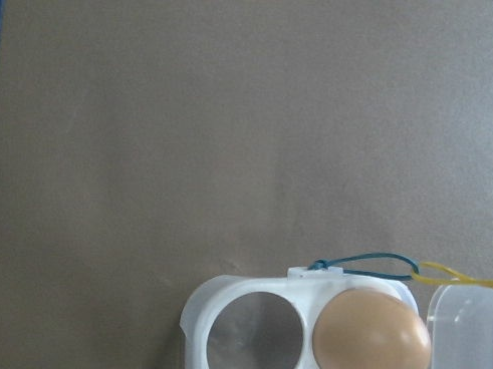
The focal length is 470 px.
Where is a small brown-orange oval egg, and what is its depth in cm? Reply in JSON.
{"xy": [375, 325], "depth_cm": 17.9}
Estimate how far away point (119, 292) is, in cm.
19.4
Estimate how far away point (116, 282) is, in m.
0.19
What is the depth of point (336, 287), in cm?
19.4
